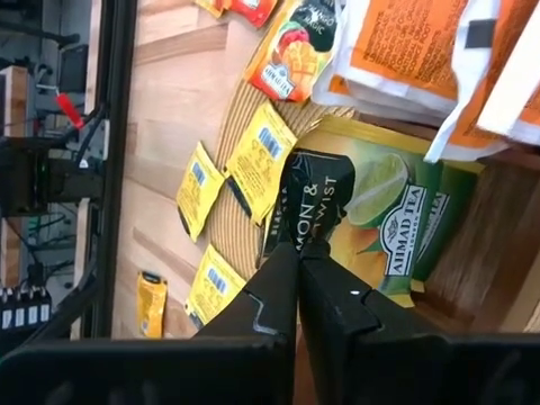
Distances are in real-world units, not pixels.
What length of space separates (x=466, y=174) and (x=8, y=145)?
439 mm

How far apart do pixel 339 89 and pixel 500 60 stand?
0.189ft

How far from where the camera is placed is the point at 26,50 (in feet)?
11.100

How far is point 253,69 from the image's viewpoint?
264mm

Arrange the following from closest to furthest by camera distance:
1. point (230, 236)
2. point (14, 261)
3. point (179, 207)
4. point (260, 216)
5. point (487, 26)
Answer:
point (487, 26)
point (260, 216)
point (230, 236)
point (179, 207)
point (14, 261)

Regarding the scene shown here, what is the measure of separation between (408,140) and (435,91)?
0.065ft

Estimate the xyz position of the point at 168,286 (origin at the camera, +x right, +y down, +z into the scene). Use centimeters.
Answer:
(-10.8, 8.9, 38.7)

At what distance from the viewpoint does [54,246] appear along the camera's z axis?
4.725 ft

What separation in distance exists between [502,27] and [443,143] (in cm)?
2.9

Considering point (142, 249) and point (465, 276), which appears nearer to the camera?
point (465, 276)

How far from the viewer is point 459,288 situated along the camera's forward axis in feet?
0.547

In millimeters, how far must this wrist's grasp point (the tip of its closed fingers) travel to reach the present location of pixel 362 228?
29

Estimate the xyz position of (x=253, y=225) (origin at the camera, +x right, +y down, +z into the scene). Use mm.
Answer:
(-12, 17, 278)

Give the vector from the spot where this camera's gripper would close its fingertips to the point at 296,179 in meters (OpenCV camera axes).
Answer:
(-0.002, -0.025, 0.001)

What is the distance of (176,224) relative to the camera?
37.5cm

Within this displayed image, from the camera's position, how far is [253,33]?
0.282 m

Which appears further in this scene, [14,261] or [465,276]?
[14,261]

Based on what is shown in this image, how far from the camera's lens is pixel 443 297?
6.78 inches

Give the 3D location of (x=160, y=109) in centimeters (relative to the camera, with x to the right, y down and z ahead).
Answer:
(-12.0, -10.2, 40.0)

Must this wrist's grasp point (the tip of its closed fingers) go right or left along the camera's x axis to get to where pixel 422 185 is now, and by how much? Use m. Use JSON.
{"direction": "right", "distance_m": 0.047}

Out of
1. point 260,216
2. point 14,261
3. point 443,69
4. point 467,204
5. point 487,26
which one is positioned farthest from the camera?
point 14,261

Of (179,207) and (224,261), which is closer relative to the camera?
(224,261)

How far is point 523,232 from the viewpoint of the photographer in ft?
0.394

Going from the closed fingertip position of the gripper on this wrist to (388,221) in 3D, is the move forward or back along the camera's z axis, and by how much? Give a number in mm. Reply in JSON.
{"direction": "forward", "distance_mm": 22}

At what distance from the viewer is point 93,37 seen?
57.1 cm

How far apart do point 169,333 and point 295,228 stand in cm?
32.6

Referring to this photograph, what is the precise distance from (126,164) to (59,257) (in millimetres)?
1201
